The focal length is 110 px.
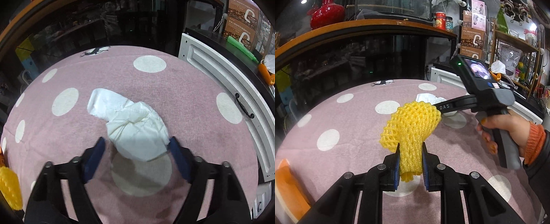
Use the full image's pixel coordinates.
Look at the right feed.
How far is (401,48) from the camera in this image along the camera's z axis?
3.865 feet

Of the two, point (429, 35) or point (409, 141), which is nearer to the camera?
point (409, 141)

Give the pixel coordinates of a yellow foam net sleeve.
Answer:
[411,126]

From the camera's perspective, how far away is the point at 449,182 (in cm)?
5.8

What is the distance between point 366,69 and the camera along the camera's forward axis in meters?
1.090

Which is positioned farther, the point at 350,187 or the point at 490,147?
the point at 490,147

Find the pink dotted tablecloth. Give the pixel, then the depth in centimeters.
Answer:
[348,126], 24.4 centimeters

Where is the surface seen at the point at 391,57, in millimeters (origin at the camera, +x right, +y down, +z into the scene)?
(-245, -633, 1179)

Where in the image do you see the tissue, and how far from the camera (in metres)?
(429, 98), 0.305 metres

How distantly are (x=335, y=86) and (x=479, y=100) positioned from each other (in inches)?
47.18

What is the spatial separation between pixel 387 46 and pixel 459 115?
3.772ft

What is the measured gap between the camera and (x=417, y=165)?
0.094 metres

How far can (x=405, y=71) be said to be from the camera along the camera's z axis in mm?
1317

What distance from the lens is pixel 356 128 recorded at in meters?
0.240

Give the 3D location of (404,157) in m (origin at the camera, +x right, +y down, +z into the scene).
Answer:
(-0.008, 0.042, 0.099)

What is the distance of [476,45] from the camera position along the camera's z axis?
0.617m

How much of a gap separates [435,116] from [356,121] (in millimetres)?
215

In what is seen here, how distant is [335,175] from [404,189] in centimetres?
12.6

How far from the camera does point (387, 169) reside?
0.074m

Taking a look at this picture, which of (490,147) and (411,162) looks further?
(490,147)
